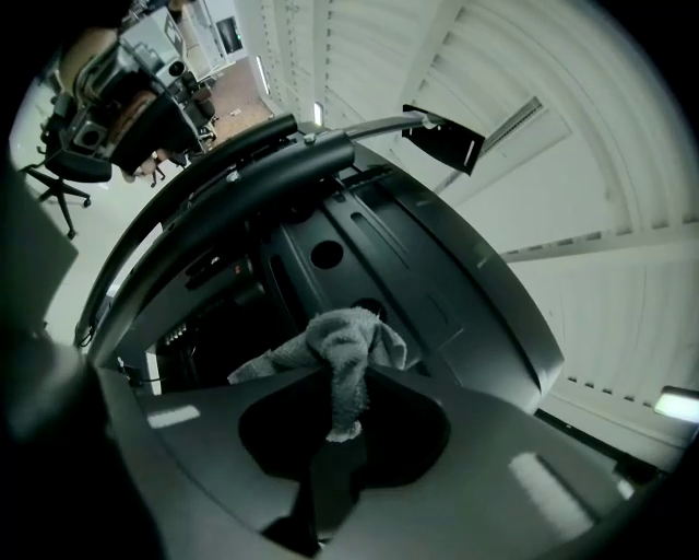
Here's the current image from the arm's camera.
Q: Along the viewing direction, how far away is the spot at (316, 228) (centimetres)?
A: 15.9cm
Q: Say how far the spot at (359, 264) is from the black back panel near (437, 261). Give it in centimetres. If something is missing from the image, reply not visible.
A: 14.8cm
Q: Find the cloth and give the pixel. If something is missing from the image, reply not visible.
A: (344, 352)
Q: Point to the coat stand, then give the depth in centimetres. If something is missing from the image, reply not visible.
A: not visible
